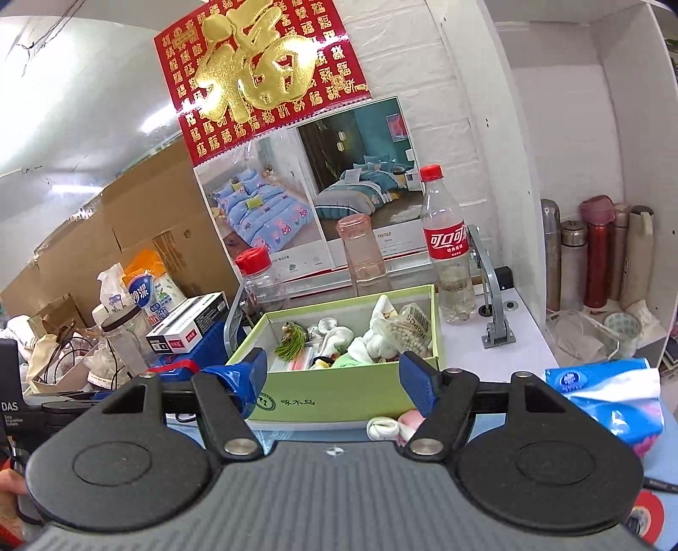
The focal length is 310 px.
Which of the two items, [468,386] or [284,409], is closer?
[468,386]

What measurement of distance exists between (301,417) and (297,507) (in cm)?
38.0

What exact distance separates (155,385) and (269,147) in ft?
1.765

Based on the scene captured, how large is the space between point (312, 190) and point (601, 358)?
60.3 cm

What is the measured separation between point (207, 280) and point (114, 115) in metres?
0.553

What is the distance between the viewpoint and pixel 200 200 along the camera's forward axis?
24.01 inches

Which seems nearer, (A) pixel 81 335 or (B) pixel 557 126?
(B) pixel 557 126

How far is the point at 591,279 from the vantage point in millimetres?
496

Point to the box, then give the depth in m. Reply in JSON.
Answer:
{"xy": [339, 403], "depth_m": 0.357}

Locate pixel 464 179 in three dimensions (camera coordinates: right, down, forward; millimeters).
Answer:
(234, -180, 522)

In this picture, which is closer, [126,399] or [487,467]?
[487,467]

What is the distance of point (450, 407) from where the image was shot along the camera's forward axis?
0.071m

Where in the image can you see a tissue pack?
(606, 390)

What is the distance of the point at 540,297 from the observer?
37.8 centimetres

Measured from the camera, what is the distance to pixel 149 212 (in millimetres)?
641

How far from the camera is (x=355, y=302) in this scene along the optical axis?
47.6 cm

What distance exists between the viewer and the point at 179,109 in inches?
20.71

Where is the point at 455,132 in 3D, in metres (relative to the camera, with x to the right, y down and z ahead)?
(0.212, -0.258, 0.488)

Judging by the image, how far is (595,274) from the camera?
19.18 inches
